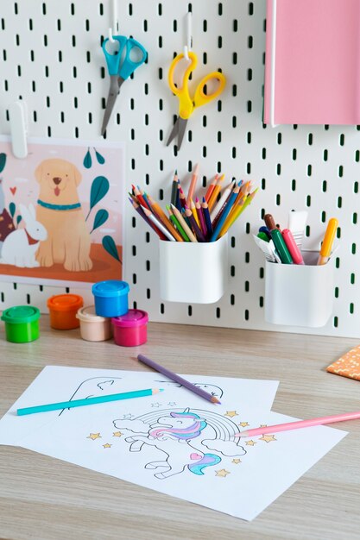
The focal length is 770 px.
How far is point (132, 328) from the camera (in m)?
1.120
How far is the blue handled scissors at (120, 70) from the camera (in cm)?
112.9
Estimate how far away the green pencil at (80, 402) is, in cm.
94.3
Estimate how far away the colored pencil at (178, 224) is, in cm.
107.7
